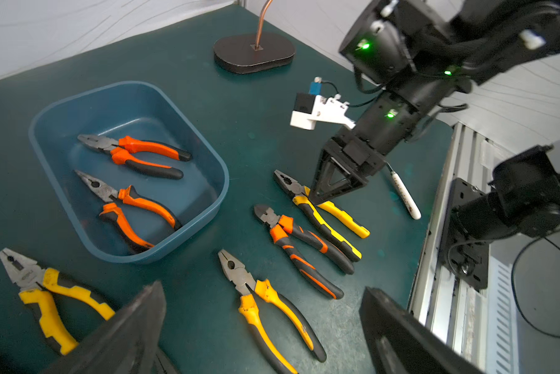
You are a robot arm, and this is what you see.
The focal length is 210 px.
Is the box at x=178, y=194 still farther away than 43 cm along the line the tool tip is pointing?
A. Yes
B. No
B
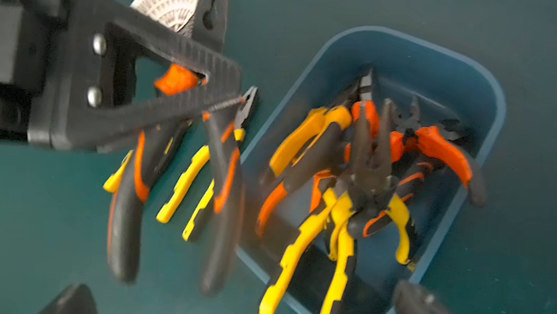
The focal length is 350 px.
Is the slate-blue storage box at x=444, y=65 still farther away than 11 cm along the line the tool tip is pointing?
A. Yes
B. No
A
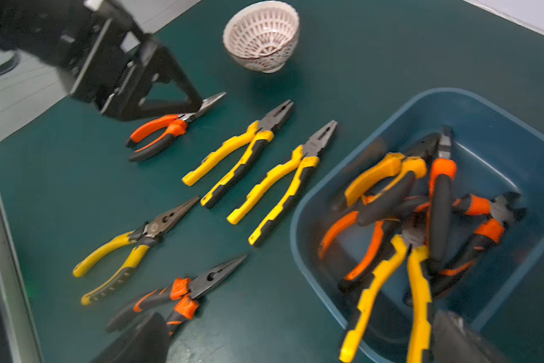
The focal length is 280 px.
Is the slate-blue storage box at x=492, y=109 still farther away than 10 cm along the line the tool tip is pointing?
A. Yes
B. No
A
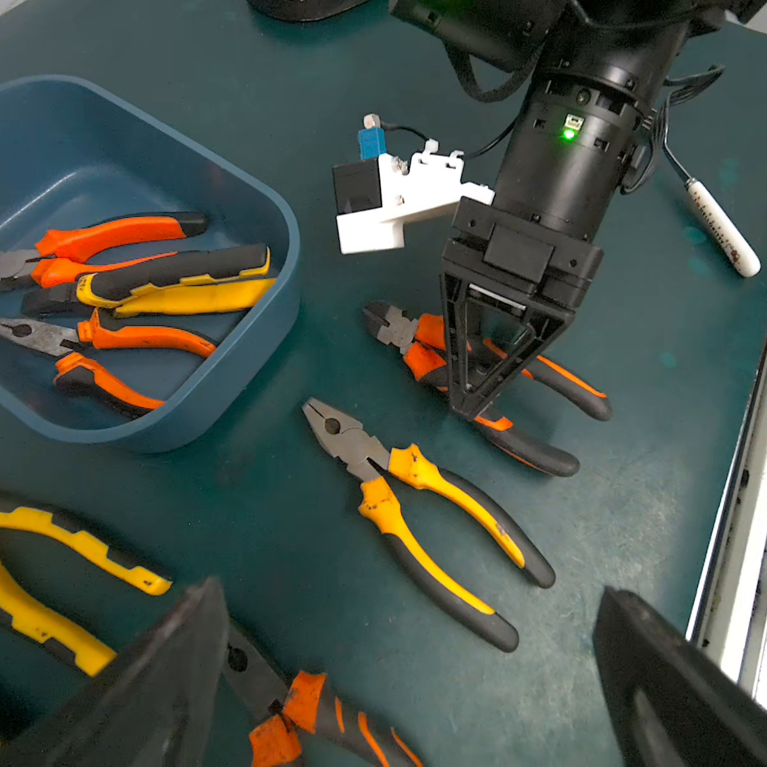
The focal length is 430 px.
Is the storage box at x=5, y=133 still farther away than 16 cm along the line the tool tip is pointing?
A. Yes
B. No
A
